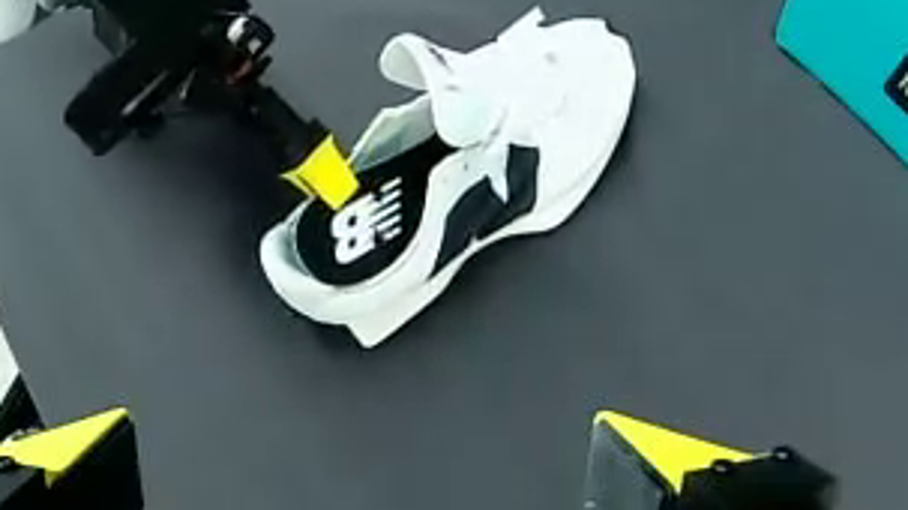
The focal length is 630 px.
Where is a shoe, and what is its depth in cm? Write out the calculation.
Position in the image: (504, 145)
Edge pixels: (351, 332), (547, 26)
Size in pixels = √((547 - 351)² + (332 - 26)²) = 363 px
Real size ≈ 24.4 cm
Depth = focal length × real size / size in pixels = 630 × 24.4 / 363 = 42.3 cm
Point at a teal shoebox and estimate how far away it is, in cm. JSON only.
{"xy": [855, 28], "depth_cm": 31.8}
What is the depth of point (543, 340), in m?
0.405
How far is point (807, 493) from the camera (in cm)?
6.3
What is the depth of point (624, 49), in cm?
40.2
